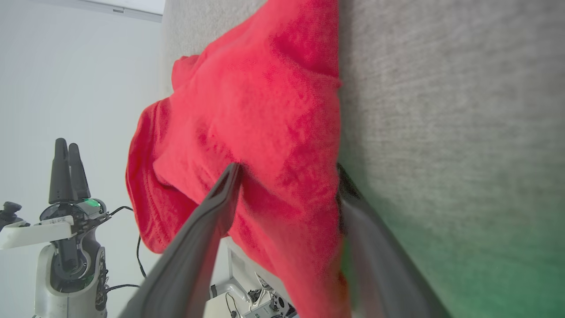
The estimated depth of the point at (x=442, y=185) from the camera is 2.4 inches.
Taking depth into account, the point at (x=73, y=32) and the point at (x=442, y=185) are 41.9 inches apart.
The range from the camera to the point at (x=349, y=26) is 3.1 inches.
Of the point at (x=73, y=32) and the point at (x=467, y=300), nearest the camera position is the point at (x=467, y=300).
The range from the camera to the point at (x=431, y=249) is 2.7 inches.
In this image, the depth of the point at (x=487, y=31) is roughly 1.9 inches.
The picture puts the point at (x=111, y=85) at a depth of 29.3 inches.
